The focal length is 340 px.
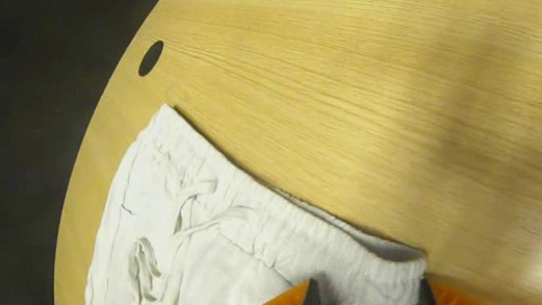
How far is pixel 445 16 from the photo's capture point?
0.164 meters

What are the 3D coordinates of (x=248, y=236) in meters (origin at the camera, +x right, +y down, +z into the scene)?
(-0.016, 0.058, 0.201)

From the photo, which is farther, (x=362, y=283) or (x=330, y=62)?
(x=330, y=62)

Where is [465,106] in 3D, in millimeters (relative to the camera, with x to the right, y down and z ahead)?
(96, -26, 144)

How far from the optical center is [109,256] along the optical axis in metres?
0.342

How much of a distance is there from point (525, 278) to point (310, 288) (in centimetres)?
9.8

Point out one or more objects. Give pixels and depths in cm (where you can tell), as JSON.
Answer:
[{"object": "white trousers", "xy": [182, 252], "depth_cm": 24.7}, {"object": "black cloth wall", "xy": [36, 54]}, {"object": "wooden table", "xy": [525, 106], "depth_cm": 12.2}]

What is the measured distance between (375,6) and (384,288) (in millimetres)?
200

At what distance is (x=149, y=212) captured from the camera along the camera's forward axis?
0.297 meters

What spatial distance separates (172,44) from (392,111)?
1.072 feet

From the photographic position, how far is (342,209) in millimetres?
174

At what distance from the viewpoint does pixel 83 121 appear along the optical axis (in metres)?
0.524

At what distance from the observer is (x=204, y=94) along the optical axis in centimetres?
30.1

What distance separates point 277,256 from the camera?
181 mm

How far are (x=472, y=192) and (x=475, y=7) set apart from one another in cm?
12.6

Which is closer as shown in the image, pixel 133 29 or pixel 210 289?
pixel 210 289

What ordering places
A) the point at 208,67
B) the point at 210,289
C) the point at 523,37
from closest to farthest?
1. the point at 523,37
2. the point at 210,289
3. the point at 208,67

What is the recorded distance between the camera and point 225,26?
0.321m
